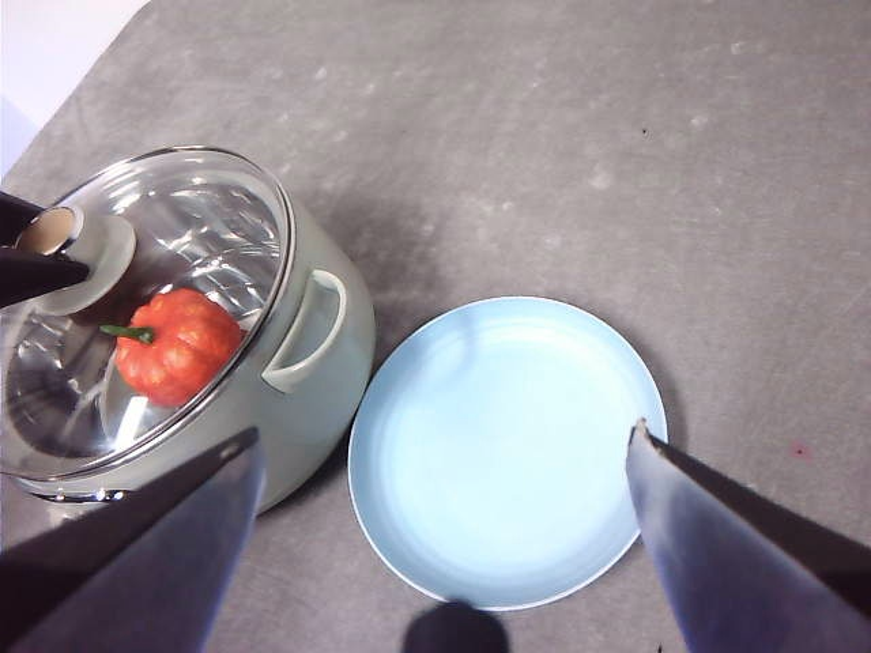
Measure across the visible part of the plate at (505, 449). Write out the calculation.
Physical size ≈ 19.3 cm
Edge pixels: (462, 597), (546, 299)
Size in pixels = √((546 − 462)² + (597 − 299)²) = 310 px
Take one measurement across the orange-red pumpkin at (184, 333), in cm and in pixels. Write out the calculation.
Physical size ≈ 7.6 cm
Edge pixels: (133, 391), (213, 301)
Size in pixels = √((213 − 133)² + (391 − 301)²) = 120 px
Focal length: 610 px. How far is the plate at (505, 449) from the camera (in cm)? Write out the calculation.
Depth = focal length × physical size ÷ size in pixels = 610 × 19.3 ÷ 310 = 38.0 cm
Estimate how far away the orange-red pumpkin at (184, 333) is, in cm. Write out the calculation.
Depth = focal length × physical size ÷ size in pixels = 610 × 7.6 ÷ 120 = 38.6 cm
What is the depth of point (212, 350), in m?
0.398
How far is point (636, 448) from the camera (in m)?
0.127
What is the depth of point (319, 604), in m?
0.387
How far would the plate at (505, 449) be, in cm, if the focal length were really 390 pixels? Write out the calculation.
Depth = focal length × physical size ÷ size in pixels = 390 × 19.3 ÷ 310 = 24.3 cm
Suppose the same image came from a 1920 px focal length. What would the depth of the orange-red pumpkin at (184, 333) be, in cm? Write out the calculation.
Depth = focal length × physical size ÷ size in pixels = 1920 × 7.6 ÷ 120 = 121.6 cm
